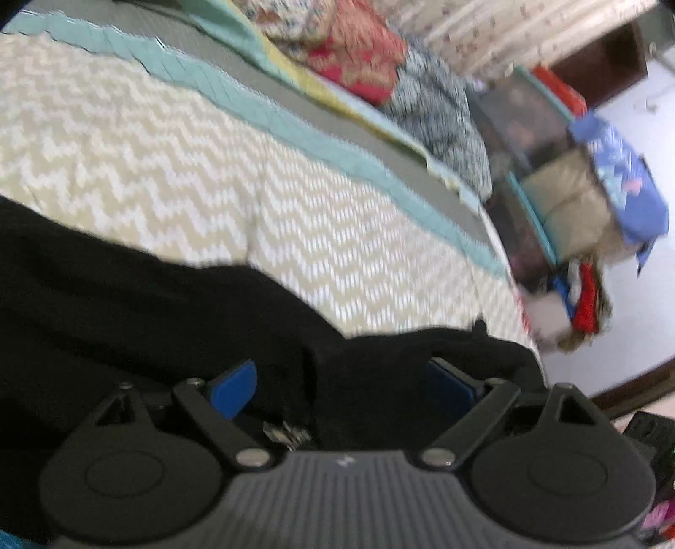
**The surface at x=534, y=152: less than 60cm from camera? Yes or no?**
No.

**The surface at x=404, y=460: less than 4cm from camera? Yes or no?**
No.

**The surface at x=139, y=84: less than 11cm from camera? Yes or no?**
No.

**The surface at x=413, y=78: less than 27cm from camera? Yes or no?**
No.

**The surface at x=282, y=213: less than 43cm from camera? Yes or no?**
Yes.

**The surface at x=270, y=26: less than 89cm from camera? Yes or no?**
Yes.

